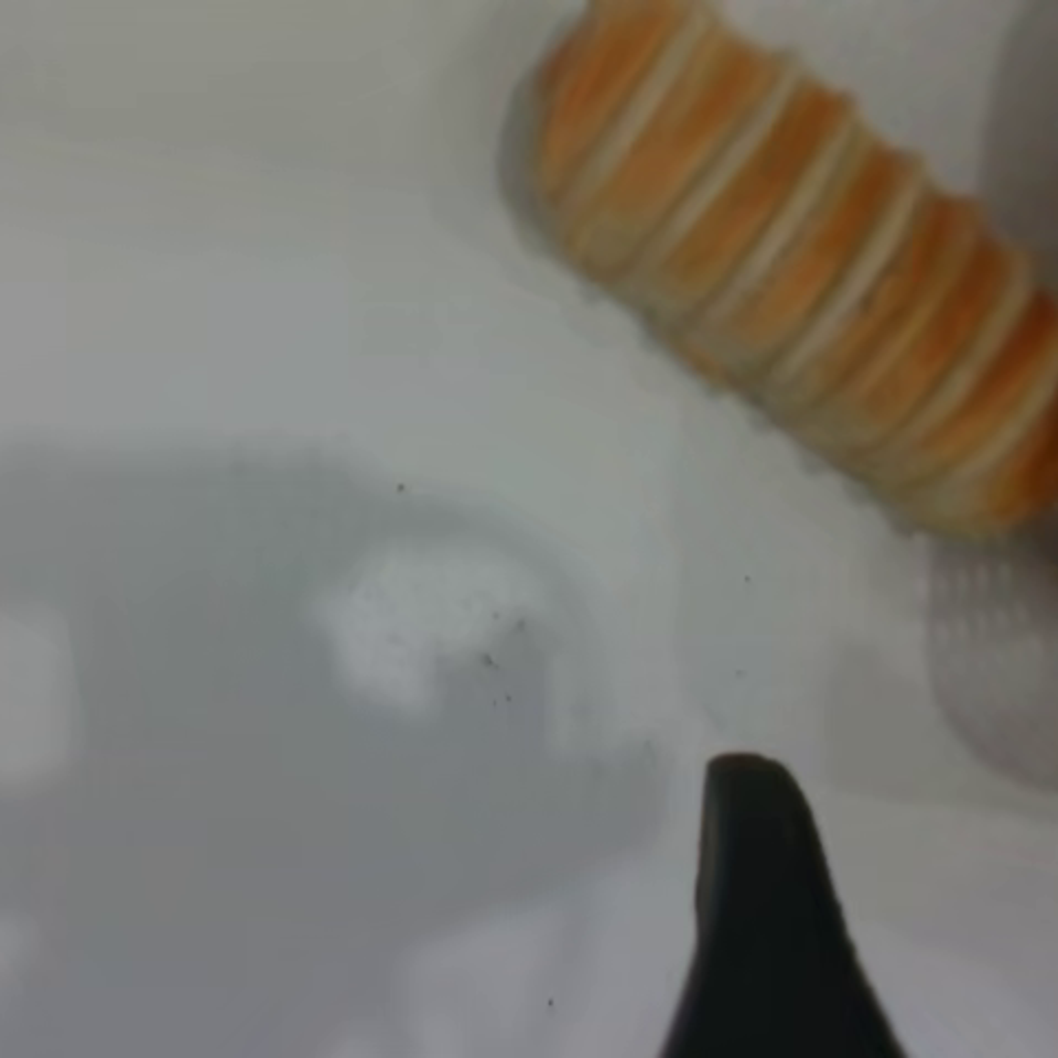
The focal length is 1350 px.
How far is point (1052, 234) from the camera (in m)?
0.304
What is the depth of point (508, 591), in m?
0.267
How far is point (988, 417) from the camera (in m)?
0.252
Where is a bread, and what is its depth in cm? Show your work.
Pixel: (717, 186)
Opposite edges: (716, 383), (911, 157)
Size in pixels = sqrt((911 - 716)^2 + (383 - 157)^2) = 298 px
Real size ≈ 5.5 cm
Distance = focal length * real size / size in pixels = 1350 * 5.5 / 298 = 24.9 cm
